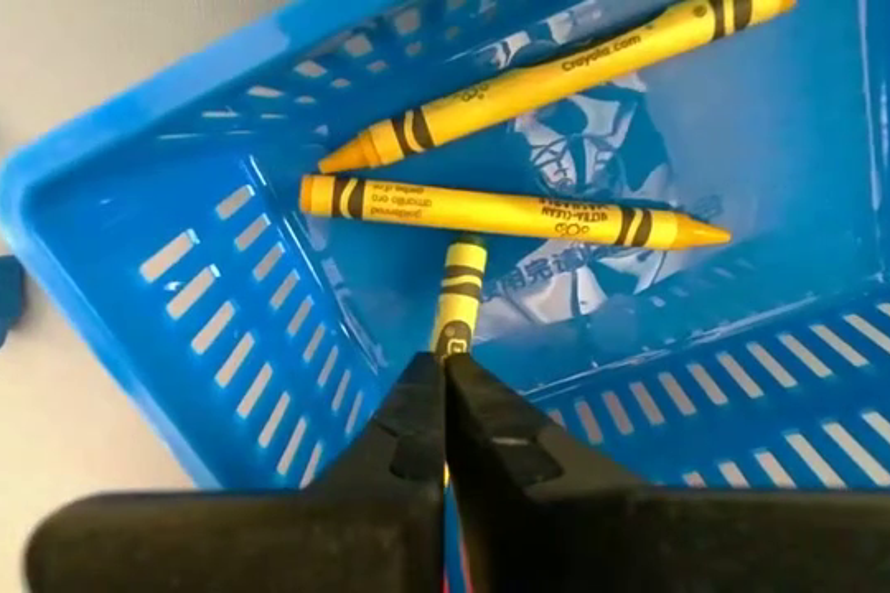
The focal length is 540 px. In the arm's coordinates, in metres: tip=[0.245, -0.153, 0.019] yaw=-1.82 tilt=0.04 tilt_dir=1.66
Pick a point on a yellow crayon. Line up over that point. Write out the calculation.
Yellow crayon: pixel (457, 297)
Spot straight below the gripper: (434, 333)
Gap right in the picture ≈ 0.003 m
Gap up in the picture ≈ 0.015 m
Picture right, in the arm's axes = (cos(yaw), sin(yaw)) = (cos(-1.82), sin(-1.82)) = (-0.247, -0.969)
Picture up, in the arm's axes = (-sin(yaw), cos(yaw)) = (0.969, -0.247)
Move = gap right × picture right + gap up × picture up = 0.003 × (-0.247, -0.969) + 0.015 × (0.969, -0.247) = (0.014, -0.007) m
Target = tip + move = (0.245, -0.153) + (0.014, -0.007) = (0.259, -0.160) m
Length of the move = √(0.014² + (-0.007)²) = 0.016 m
Lined up before the move (within 0.02 m)? 0.016 < 0.02, so yes
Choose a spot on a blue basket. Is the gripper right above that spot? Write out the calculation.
Blue basket: pixel (162, 313)
Spot straight below the gripper: (434, 333)
Gap right in the picture ≈ -0.043 m
Gap up in the picture ≈ 0.025 m
Picture right, in the arm's axes = (cos(yaw), sin(yaw)) = (cos(-1.82), sin(-1.82)) = (-0.247, -0.969)
Picture up, in the arm's axes = (-sin(yaw), cos(yaw)) = (0.969, -0.247)
Move = gap right × picture right + gap up × picture up = -0.043 × (-0.247, -0.969) + 0.025 × (0.969, -0.247) = (0.035, 0.035) m
Target = tip + move = (0.245, -0.153) + (0.035, 0.035) = (0.280, -0.118) m
Length of the move = √(0.035² + 0.035²) = 0.049 m
Lined up (within 0.02 m)? 0.049 ≥ 0.02, so no
